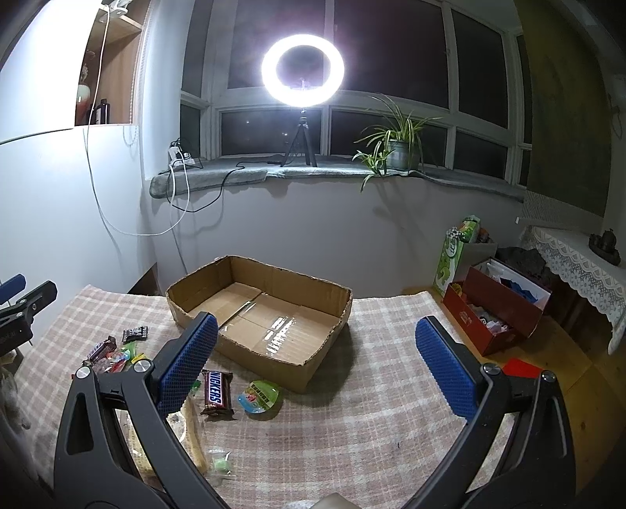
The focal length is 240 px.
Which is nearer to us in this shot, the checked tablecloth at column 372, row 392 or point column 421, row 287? the checked tablecloth at column 372, row 392
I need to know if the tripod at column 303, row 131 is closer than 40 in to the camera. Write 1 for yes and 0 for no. 1
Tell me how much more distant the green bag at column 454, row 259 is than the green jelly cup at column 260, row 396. approx. 20.9 in
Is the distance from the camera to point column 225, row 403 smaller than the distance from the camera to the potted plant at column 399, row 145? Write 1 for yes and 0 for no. 1
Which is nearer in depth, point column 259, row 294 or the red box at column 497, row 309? point column 259, row 294
